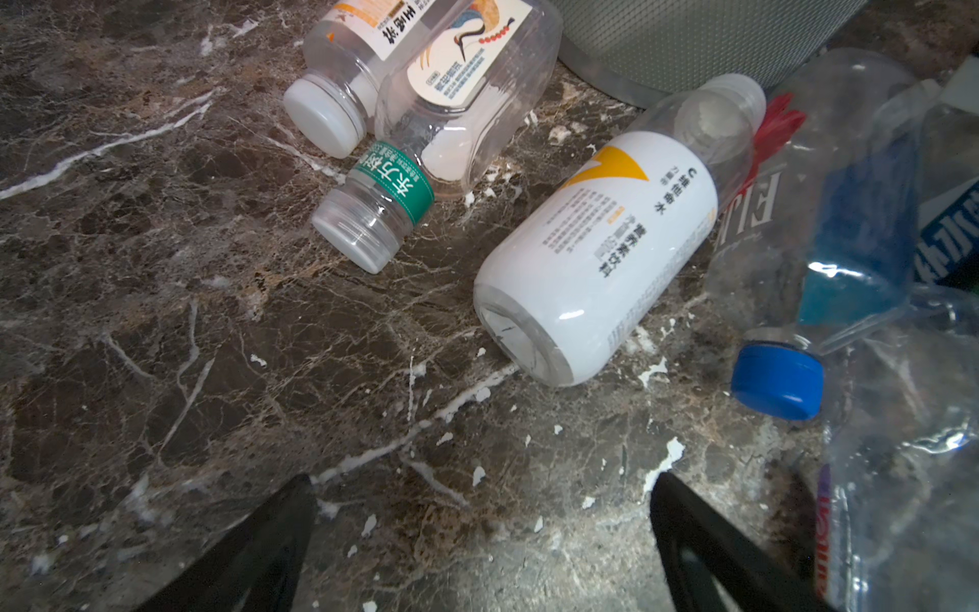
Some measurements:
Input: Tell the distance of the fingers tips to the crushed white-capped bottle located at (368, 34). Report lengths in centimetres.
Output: 20
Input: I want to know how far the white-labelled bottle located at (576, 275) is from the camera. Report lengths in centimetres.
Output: 13
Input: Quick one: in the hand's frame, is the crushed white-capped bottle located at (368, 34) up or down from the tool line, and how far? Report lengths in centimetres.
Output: 12 up
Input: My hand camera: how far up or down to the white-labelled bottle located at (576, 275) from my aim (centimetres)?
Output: 4 up
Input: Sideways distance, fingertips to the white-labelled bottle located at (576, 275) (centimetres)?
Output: 4 to the right
